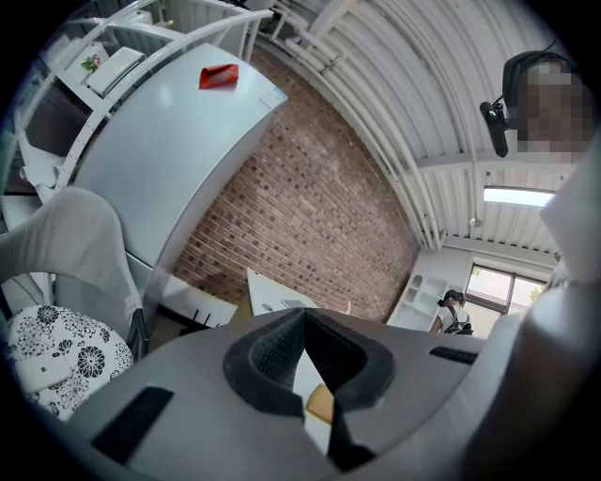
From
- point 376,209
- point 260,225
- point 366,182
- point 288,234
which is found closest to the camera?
point 260,225

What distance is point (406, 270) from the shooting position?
244.2cm

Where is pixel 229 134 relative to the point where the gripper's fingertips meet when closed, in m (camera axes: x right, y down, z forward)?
(-0.267, -0.424, 0.293)

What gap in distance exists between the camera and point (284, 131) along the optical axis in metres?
1.063

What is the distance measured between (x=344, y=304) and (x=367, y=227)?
40.98 inches

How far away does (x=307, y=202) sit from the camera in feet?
4.183

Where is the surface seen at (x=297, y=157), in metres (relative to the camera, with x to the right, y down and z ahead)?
(-0.052, -0.731, 1.159)

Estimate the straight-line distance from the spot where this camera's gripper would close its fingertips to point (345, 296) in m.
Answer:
1.812

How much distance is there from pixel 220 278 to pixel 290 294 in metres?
0.584

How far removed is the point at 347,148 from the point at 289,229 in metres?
1.120

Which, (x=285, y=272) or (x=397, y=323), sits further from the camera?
(x=397, y=323)

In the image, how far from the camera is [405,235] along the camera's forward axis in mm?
2212

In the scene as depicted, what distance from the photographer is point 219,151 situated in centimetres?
40.3

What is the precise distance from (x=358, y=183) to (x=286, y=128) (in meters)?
0.965

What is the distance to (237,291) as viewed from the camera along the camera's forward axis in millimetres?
1105

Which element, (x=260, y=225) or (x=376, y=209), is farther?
(x=376, y=209)

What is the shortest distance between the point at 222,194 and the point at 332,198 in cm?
100.9

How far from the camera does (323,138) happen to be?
124.0 centimetres

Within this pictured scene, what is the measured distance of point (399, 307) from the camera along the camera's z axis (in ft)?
7.629

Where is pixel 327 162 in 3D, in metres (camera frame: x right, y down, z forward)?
(0.240, -0.772, 1.300)

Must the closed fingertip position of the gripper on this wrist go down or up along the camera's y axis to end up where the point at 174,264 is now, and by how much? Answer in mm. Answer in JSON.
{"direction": "down", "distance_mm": 115}

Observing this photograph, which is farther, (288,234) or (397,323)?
(397,323)

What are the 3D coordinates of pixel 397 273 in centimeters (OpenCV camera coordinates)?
(172.8, 62.5, 229.1)

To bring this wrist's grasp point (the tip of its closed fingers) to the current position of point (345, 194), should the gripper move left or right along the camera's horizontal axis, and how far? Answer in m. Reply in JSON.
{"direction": "right", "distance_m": 0.443}

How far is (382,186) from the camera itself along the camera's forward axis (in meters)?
1.739

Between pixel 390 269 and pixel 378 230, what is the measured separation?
2.612 ft

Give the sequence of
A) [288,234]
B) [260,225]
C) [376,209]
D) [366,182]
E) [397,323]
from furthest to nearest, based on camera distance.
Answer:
[397,323] > [376,209] > [366,182] > [288,234] > [260,225]
